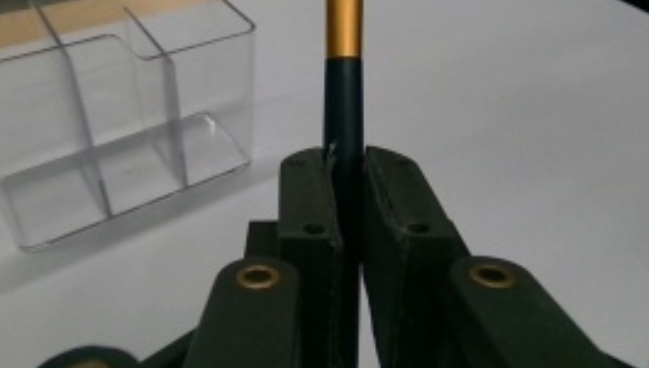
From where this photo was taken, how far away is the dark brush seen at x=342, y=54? 9.1 cm
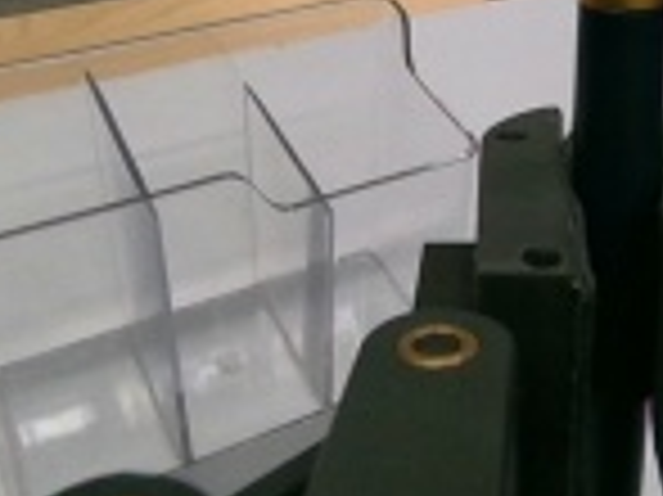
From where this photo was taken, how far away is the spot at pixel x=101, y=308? 23.2 cm
